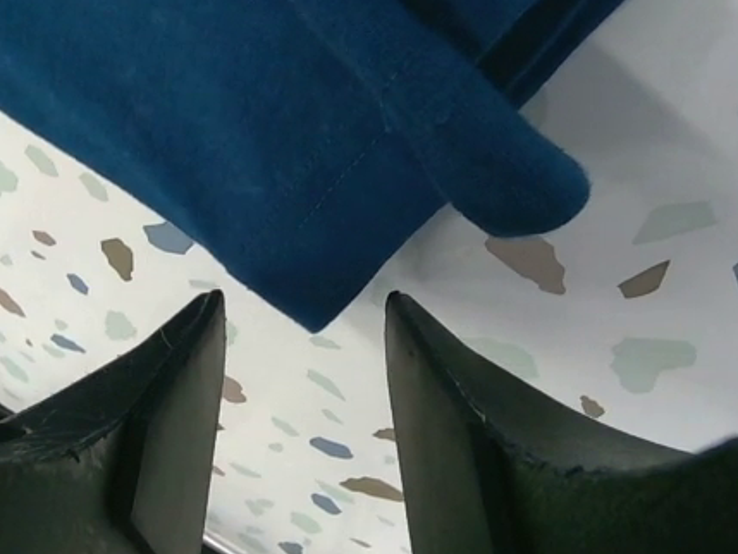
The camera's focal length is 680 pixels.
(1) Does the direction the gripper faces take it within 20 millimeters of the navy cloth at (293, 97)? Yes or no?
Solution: no
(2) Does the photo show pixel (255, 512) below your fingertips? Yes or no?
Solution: yes
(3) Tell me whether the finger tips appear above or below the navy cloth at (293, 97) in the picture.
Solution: below
